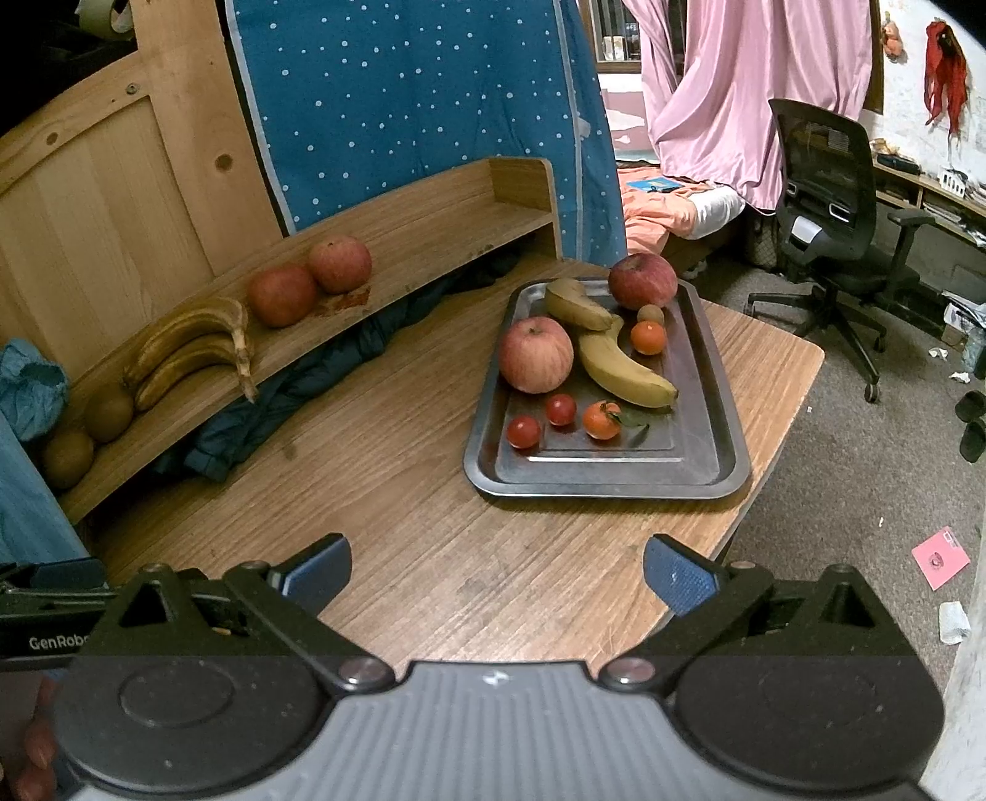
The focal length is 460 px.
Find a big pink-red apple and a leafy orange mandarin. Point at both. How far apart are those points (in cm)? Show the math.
Big pink-red apple: pixel (534, 354), depth ~ 35.2 cm
Leafy orange mandarin: pixel (601, 421), depth ~ 32.4 cm
Difference in the image plane ~ 7.0 cm
Depth difference = 35.2 - 32.4 = 2.8 cm
Distance = sqrt(difference in the image plane**2 + depth difference**2) = sqrt(7.0**2 + 2.8**2) = 7.5 cm
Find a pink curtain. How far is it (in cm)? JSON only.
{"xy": [758, 85], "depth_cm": 137.4}
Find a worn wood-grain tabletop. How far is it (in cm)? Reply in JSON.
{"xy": [401, 543], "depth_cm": 30.0}
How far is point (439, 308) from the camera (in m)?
0.524
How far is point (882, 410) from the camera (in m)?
1.174
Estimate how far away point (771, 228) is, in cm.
171.2
